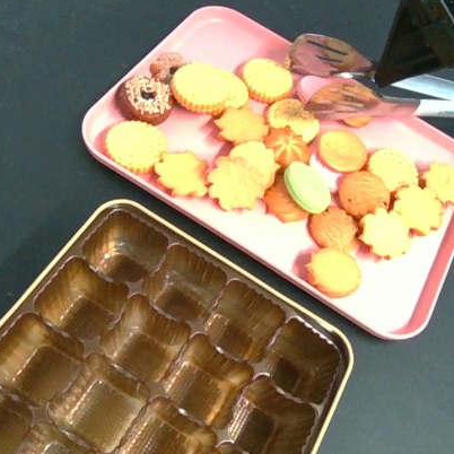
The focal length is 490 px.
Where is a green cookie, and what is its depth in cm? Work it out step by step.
Position in the image: (307, 189)
Edges: (287, 167), (326, 207)
Size in pixels = sqrt((326 - 287)**2 + (207 - 167)**2) = 56 px
Actual size ~ 4.3 cm
Depth = focal length * actual size / size in pixels = 490 * 4.3 / 56 = 37.6 cm
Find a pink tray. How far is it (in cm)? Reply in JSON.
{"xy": [218, 37], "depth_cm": 46.1}
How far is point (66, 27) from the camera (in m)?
0.43
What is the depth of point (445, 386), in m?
0.35
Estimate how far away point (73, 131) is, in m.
0.39
